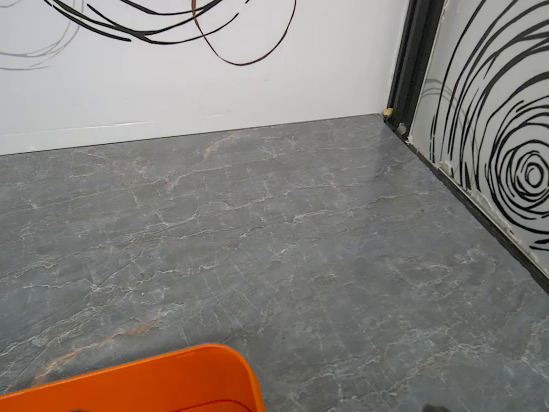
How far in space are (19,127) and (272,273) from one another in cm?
40.7

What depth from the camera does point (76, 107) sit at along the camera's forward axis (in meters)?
0.435

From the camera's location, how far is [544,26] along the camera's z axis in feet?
1.010

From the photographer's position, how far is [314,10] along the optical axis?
0.428 m

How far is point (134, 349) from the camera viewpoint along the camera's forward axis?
207 mm

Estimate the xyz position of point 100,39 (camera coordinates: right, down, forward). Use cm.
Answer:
(-20.7, -18.3, 40.3)

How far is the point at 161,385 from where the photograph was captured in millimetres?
153

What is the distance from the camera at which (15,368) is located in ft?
0.644

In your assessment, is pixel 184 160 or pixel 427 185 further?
pixel 184 160

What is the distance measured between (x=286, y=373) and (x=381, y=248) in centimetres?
12.9

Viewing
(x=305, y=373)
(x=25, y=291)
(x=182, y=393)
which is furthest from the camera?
(x=25, y=291)

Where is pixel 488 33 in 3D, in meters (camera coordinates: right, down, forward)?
(0.214, -0.160, 0.366)

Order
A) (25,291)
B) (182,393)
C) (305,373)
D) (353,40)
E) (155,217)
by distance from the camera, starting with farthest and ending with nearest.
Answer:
(353,40) > (155,217) > (25,291) > (305,373) > (182,393)

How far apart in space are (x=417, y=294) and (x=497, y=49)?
0.259 meters

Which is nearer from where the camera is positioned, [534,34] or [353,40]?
[534,34]

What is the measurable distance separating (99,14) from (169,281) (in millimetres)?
317

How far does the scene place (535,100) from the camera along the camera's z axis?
0.319 m

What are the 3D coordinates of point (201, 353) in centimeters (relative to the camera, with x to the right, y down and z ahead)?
(-3.3, 6.2, 14.6)

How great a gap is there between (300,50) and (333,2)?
0.199 ft

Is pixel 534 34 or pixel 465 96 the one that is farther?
pixel 465 96

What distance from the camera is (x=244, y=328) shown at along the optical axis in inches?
8.64

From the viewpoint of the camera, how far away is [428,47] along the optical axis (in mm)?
451

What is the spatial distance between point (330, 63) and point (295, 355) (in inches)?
14.72
